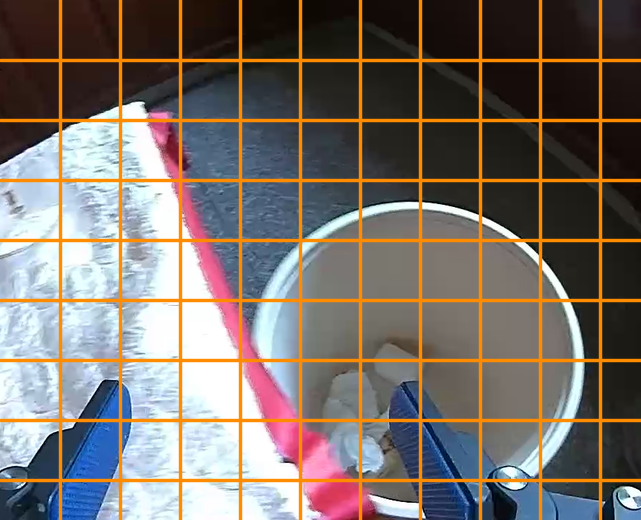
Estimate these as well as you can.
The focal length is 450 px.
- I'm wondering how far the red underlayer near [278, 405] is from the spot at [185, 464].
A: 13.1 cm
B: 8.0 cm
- B
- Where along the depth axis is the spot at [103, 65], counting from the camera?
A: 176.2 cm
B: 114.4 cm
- B
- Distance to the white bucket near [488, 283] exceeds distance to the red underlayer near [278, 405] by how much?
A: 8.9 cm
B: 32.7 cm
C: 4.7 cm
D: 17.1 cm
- D
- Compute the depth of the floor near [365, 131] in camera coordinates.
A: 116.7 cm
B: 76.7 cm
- A
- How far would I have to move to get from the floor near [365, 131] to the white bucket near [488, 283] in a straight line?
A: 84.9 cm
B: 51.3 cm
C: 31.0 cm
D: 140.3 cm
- A
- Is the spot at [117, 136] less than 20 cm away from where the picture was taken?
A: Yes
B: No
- B
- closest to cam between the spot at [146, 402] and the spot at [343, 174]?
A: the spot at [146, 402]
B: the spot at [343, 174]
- A
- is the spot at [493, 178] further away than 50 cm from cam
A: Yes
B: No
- A
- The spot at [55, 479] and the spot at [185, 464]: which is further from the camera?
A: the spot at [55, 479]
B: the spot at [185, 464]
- B
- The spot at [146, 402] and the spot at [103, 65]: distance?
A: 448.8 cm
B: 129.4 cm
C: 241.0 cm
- B
